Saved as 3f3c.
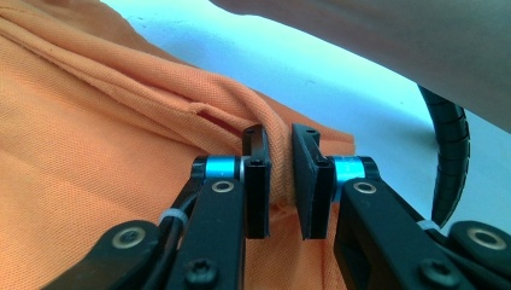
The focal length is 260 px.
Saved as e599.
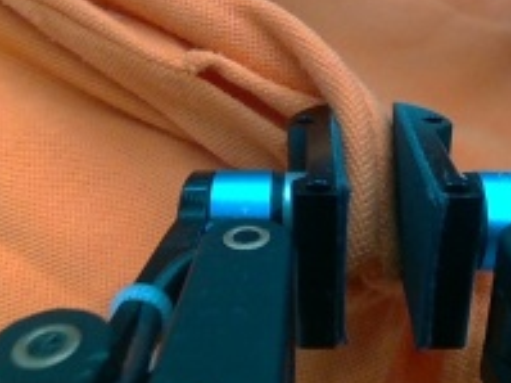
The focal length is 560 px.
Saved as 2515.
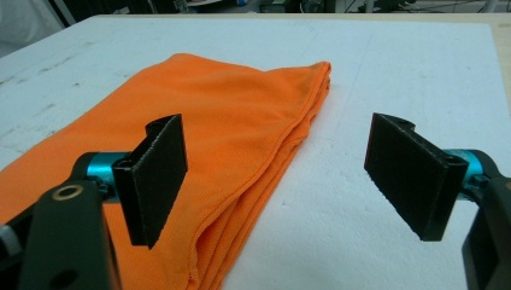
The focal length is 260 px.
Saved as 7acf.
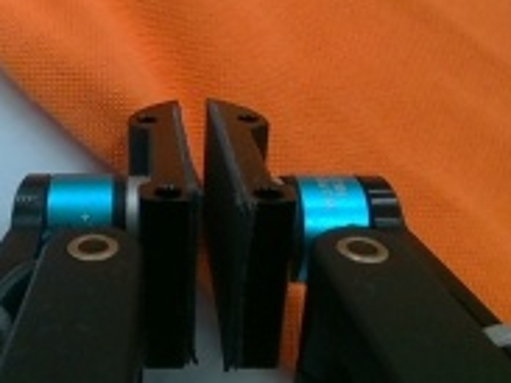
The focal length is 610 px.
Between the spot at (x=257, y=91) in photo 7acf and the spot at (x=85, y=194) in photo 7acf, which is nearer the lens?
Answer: The spot at (x=85, y=194) in photo 7acf.
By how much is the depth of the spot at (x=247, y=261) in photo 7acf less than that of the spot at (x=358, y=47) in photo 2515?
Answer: 24.1 cm.
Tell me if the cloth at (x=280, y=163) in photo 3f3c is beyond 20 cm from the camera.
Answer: Nope.
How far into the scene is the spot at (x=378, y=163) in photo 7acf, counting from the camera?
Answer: 11.7 cm.
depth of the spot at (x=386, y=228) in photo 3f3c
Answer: 5.6 cm.
